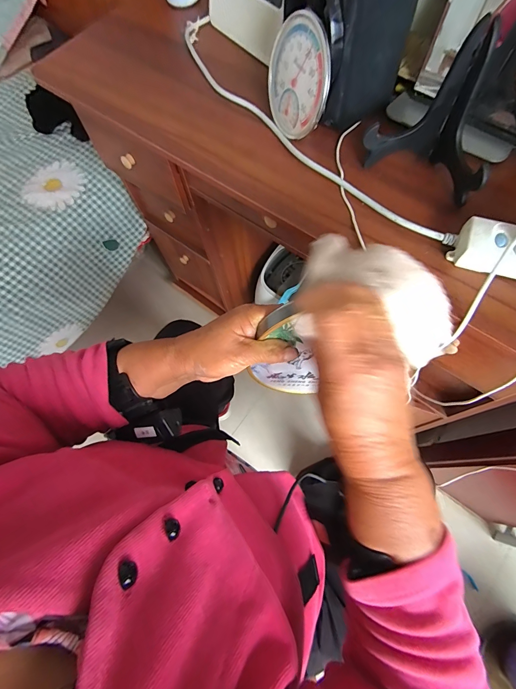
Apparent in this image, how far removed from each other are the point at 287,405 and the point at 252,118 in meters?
0.760

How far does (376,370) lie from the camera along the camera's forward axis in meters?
0.215

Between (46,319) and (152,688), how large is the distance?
35.34 inches

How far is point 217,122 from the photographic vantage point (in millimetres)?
493

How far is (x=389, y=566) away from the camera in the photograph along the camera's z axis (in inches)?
8.61

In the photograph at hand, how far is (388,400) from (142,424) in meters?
0.246

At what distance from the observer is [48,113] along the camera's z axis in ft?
2.836

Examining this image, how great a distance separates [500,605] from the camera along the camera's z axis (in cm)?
82.7

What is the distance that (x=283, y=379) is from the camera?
0.388m

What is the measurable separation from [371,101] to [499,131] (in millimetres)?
173

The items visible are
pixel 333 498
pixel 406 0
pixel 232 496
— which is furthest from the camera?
pixel 406 0

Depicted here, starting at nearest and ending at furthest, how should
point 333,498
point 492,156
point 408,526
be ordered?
point 408,526
point 333,498
point 492,156

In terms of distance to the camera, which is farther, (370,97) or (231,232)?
(231,232)

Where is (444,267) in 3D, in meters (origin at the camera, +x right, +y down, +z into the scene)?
(0.221, -0.090, 0.383)

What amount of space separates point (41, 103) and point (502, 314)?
1107 mm

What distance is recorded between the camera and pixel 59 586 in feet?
0.530

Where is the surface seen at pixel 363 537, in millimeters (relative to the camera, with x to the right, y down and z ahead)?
(76, 140, 230)

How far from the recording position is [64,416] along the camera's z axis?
0.318 metres

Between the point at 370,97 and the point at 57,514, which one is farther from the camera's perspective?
the point at 370,97

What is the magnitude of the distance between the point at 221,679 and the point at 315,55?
0.565 m

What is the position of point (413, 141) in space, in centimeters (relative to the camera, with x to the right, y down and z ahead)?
(19.4, -25.3, 40.8)

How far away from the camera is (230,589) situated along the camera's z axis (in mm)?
222

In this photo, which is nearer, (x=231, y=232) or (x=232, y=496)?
(x=232, y=496)
